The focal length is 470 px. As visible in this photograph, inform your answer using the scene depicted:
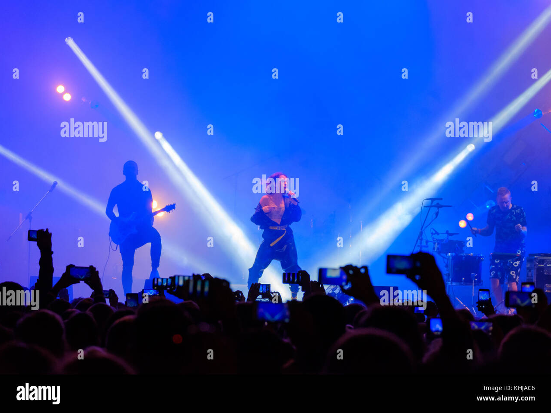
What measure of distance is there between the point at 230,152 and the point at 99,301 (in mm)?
8092

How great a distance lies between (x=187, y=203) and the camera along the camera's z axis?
11649mm

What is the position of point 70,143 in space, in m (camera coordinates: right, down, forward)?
(-5.00, -1.53, 11.35)

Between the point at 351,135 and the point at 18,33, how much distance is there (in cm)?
825

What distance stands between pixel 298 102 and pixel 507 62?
5137mm

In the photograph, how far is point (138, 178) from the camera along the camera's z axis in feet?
37.5

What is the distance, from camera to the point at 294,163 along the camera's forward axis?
11.9 meters

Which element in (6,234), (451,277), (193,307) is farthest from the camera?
(6,234)

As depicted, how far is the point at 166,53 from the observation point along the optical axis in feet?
37.4

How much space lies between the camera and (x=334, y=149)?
1176cm

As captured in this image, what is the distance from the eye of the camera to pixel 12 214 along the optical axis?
11003mm

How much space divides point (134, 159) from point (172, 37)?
10.2ft

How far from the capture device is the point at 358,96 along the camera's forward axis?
38.8 ft

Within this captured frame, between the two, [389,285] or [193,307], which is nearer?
[193,307]

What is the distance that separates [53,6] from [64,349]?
11.1m

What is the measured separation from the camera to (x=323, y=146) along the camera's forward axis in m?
11.8

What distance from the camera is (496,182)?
11.6m

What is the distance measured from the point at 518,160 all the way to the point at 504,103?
4.81ft

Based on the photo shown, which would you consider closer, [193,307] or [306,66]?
[193,307]

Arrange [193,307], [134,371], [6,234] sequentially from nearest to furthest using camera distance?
[134,371]
[193,307]
[6,234]

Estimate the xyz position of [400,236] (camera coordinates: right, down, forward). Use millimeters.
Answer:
(3136, 741, 11655)

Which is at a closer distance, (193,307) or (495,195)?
(193,307)

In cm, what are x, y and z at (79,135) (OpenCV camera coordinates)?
(-463, -167, 1099)
